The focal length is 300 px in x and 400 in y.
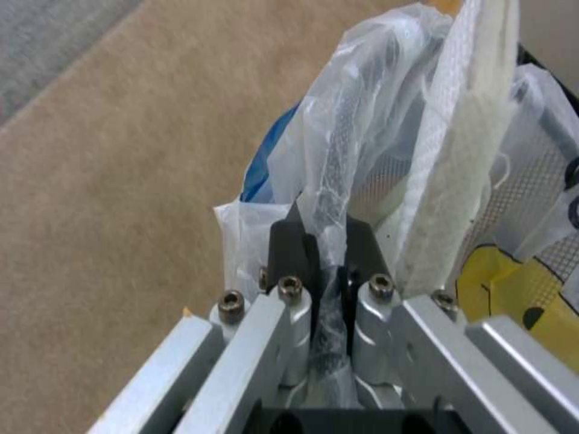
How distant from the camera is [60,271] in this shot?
1.307 ft

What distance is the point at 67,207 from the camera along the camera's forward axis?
0.43m

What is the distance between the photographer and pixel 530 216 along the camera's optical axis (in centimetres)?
19.0

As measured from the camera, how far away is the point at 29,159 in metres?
0.43

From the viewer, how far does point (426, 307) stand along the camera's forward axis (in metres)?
0.08

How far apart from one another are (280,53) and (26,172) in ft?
1.65

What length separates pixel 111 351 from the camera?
38.5cm

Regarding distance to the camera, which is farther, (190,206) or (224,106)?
(224,106)

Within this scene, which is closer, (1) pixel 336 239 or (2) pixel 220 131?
(1) pixel 336 239

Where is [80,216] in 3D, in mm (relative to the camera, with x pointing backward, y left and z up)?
(-430, 307, 3)

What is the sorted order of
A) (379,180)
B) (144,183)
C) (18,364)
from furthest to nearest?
(144,183) → (18,364) → (379,180)

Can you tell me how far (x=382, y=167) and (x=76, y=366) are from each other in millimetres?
413

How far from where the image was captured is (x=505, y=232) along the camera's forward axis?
0.661 ft

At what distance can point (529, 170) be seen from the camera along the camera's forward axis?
181 millimetres

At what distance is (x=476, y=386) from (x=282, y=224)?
0.08 m

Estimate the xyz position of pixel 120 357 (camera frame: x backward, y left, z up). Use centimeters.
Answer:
(-38.6, 22.3, -13.8)

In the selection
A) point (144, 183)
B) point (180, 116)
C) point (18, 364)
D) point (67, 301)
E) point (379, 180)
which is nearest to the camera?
point (379, 180)

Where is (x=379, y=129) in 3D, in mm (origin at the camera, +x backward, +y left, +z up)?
(-141, -43, 32)

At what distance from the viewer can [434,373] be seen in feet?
0.23

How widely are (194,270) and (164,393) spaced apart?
416mm

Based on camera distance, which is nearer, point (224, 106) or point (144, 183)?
point (144, 183)

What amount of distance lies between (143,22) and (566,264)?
2.258 feet

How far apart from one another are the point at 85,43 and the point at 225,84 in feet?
0.83
